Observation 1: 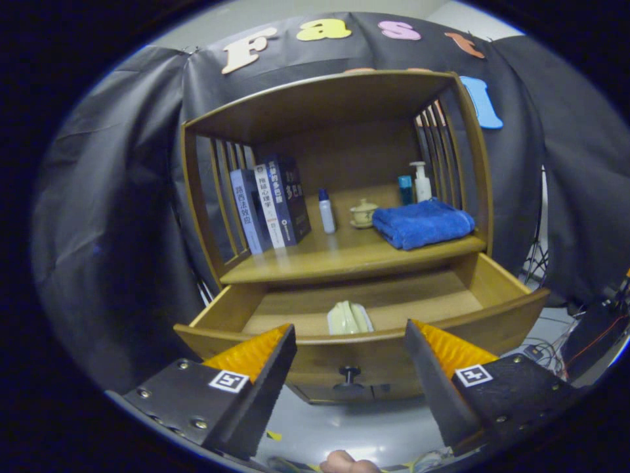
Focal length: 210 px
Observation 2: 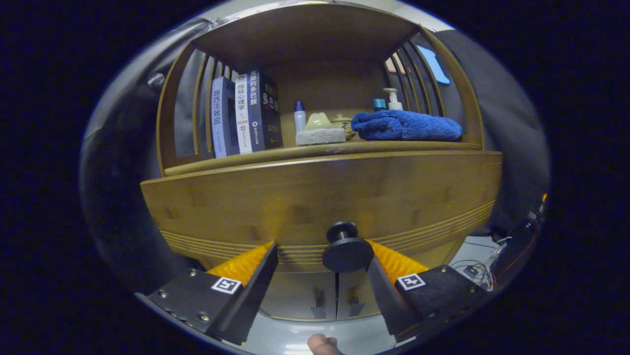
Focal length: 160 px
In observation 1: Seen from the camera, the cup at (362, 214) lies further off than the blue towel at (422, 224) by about 20.9 centimeters.
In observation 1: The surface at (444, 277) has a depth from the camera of 42.2 centimeters.
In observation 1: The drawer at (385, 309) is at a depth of 37.7 centimeters.
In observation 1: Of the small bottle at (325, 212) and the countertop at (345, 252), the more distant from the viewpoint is the small bottle.
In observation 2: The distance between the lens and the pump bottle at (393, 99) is 37.3 centimeters.
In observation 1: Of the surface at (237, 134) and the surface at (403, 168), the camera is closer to the surface at (237, 134).
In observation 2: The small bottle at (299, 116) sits 38.5 centimeters from the camera.
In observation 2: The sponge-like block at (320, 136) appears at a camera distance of 20.5 centimeters.
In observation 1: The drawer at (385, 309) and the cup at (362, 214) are 29.1 centimeters apart.
